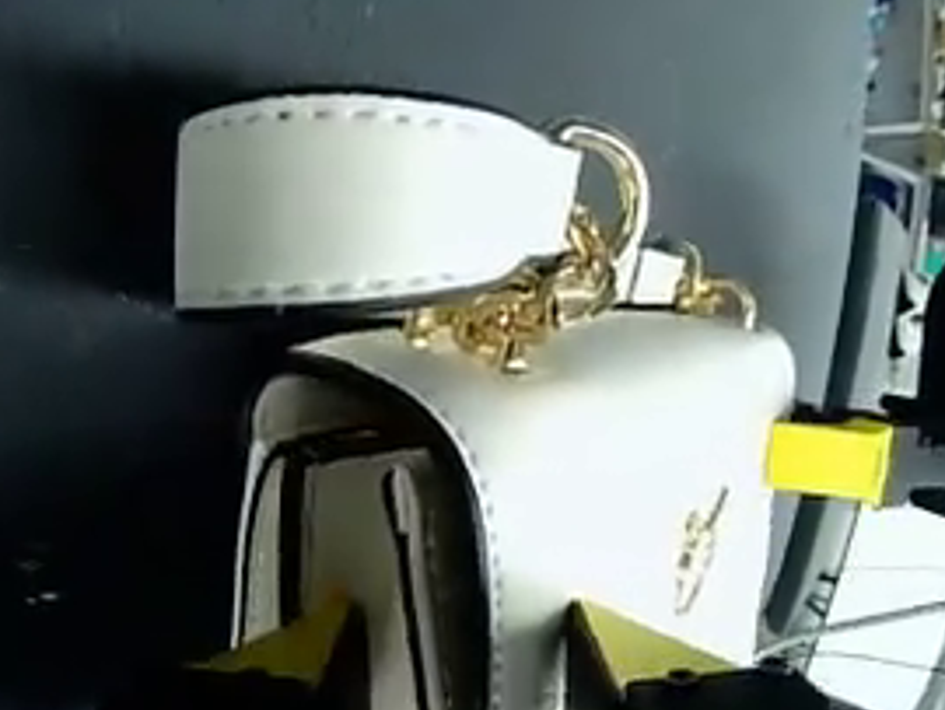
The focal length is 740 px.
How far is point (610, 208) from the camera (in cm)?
19.9
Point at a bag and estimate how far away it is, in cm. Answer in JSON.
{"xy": [540, 435], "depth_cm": 11.0}
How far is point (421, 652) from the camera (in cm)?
9.6
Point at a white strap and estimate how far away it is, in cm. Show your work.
Position in the image: (313, 197)
Endpoints: (378, 96), (378, 306)
Apparent size = 306 - 96 = 210 px
Physical size: about 2.2 cm
Depth = focal length * physical size / apparent size = 740 * 2.2 / 210 = 7.8 cm
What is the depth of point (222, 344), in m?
0.106
